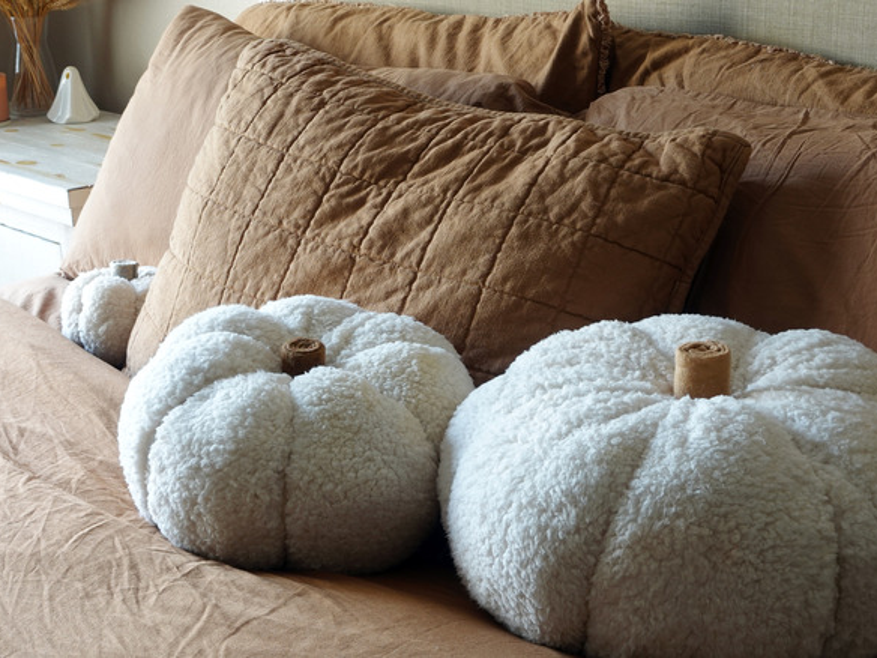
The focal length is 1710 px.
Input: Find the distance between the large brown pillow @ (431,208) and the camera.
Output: 1.72m
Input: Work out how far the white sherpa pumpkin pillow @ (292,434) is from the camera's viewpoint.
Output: 1.43m
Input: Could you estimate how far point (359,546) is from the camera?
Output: 1.46m
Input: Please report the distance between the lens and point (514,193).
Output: 1.68m
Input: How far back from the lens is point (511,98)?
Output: 2.00m
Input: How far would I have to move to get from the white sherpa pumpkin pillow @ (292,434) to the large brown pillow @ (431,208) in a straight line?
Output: 0.37m
